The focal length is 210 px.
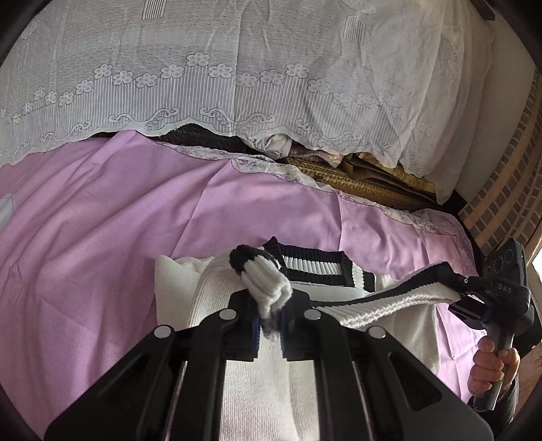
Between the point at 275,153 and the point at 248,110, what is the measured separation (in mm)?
127

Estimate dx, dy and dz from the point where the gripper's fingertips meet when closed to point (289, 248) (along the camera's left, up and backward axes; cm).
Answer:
(-3.1, -0.3, -18.2)

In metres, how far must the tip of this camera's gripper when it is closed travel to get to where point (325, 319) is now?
0.06

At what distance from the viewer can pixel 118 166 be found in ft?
0.96

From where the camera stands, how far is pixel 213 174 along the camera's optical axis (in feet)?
1.12

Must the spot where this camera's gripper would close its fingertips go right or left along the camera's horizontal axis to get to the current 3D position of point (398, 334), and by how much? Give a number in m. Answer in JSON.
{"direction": "right", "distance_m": 0.132}

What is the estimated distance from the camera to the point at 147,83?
325mm

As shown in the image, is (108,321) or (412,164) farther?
(412,164)

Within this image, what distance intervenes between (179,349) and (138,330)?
0.14 metres

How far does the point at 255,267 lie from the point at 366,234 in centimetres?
33.8

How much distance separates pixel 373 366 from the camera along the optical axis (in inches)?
2.12

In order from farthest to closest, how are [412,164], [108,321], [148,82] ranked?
[412,164]
[148,82]
[108,321]

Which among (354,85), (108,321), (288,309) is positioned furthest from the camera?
(354,85)

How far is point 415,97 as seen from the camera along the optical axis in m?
0.37

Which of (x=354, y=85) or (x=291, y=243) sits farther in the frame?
(x=354, y=85)

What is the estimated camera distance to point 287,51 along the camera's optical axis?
0.34 metres

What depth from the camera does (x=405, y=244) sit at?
15.17 inches

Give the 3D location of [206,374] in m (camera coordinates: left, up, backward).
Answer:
(0.019, -0.046, -0.050)

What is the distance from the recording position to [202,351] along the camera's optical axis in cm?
5.9

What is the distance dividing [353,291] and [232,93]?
1.501ft

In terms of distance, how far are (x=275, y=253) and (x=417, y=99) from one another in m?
0.53

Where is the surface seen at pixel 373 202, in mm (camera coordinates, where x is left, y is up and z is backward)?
(-263, 53, -478)

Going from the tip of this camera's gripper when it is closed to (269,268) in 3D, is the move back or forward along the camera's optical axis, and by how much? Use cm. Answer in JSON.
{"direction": "back", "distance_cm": 3.2}

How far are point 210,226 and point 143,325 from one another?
17.2cm

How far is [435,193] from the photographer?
62.5 centimetres

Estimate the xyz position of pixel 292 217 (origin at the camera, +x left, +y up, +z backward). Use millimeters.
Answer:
(-41, 11, -353)

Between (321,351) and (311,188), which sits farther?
(311,188)
